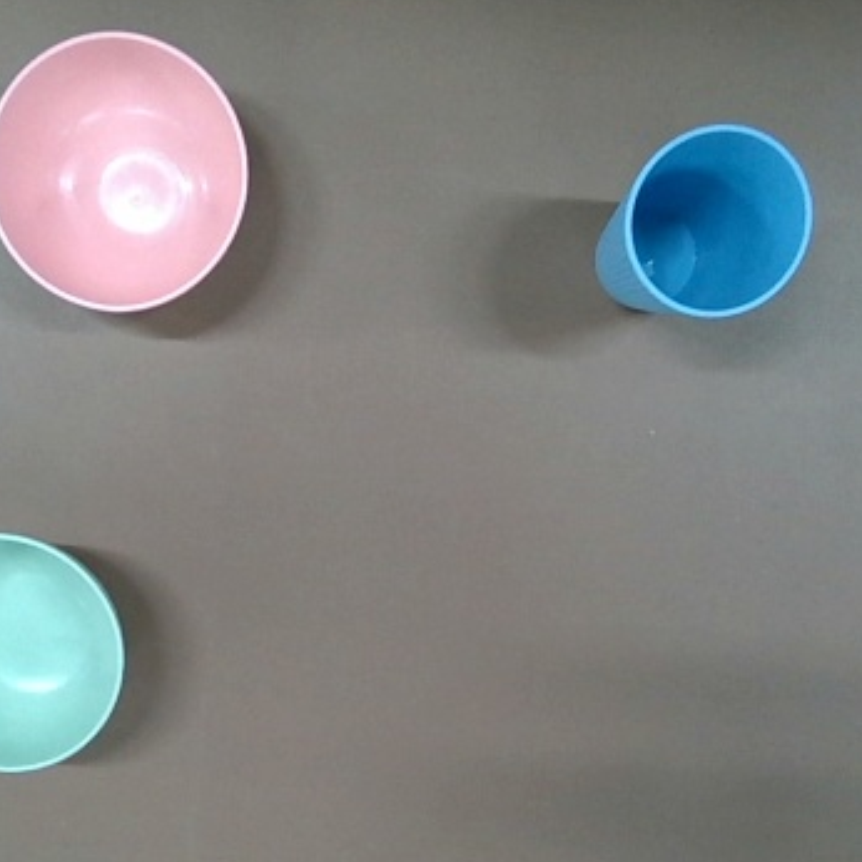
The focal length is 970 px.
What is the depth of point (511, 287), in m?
0.54
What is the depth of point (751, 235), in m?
0.47
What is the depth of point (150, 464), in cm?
56.6
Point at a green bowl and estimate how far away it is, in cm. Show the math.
Location: (1, 636)
Edges: (3, 534), (3, 771)
Size in pixels = 771 - 534 = 237 px
Real size ≈ 13.8 cm
Distance = focal length × real size / size in pixels = 970 × 13.8 / 237 = 56.5 cm
